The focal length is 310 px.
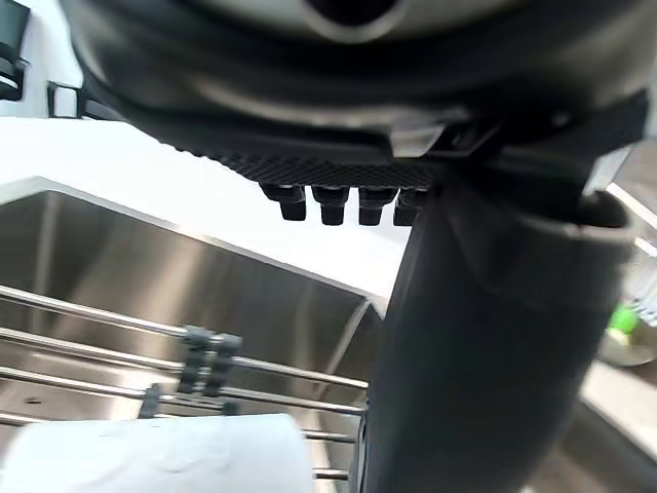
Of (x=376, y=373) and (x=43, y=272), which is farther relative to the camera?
(x=43, y=272)

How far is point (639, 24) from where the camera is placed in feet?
0.132

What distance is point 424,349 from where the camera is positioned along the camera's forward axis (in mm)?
60

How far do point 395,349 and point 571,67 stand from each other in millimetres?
57

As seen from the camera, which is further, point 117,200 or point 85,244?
point 117,200

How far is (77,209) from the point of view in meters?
0.322

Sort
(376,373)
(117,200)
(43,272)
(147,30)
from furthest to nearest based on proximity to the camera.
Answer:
1. (117,200)
2. (43,272)
3. (376,373)
4. (147,30)

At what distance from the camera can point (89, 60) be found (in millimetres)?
45

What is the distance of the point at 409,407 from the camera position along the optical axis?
65mm

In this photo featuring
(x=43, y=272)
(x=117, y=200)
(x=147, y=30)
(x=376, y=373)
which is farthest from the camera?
(x=117, y=200)

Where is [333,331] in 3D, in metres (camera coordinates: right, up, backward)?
(-0.013, -0.101, -0.446)

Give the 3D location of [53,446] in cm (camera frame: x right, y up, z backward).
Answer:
(-12.1, -7.7, -12.6)

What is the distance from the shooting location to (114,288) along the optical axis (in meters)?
0.346

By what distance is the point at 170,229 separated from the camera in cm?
35.5

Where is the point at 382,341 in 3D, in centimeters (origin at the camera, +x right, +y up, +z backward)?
(1.1, -2.1, -8.2)

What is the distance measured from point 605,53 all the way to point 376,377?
2.99 inches

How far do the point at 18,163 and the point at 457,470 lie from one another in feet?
1.986

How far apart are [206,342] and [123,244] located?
7.86 inches

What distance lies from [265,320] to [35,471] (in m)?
0.300

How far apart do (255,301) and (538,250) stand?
39.1 centimetres

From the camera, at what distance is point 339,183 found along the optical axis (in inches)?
3.00

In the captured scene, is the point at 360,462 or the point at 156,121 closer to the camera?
the point at 156,121

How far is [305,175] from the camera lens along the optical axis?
2.80 inches
